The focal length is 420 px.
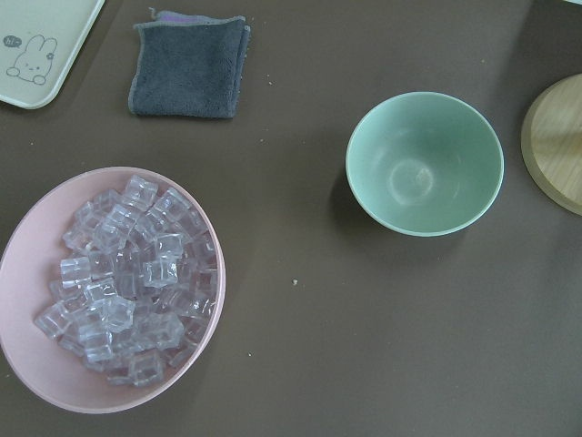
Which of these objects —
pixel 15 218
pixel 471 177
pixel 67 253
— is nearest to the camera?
pixel 471 177

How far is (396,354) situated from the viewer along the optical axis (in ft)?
1.28

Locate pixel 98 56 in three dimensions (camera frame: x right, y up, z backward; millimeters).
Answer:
(-235, 195, -511)

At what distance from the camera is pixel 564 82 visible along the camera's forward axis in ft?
1.36

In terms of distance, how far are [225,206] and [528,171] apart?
1.004 ft

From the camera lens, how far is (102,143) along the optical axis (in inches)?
19.00

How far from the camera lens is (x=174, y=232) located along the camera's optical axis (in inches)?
14.65

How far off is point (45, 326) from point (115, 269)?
0.262 ft

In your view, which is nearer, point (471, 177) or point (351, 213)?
point (471, 177)

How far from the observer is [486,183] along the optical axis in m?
0.37

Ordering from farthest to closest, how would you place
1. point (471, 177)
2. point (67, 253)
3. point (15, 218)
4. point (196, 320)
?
point (15, 218) → point (67, 253) → point (471, 177) → point (196, 320)

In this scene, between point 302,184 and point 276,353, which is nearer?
point 276,353

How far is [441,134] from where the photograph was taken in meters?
0.40

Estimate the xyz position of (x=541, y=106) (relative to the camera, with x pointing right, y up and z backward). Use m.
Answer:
(0.245, 0.109, -0.413)

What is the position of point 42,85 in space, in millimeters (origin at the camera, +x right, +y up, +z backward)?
(-304, 161, -510)

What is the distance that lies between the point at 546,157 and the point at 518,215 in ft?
0.20

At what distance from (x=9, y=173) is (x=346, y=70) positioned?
406mm

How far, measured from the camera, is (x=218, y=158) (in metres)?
0.46

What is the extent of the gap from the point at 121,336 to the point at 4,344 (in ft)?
0.30

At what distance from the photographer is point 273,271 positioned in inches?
16.61

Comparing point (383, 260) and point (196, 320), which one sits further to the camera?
point (383, 260)

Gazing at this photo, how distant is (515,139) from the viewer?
1.379ft

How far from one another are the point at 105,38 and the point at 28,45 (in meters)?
0.10
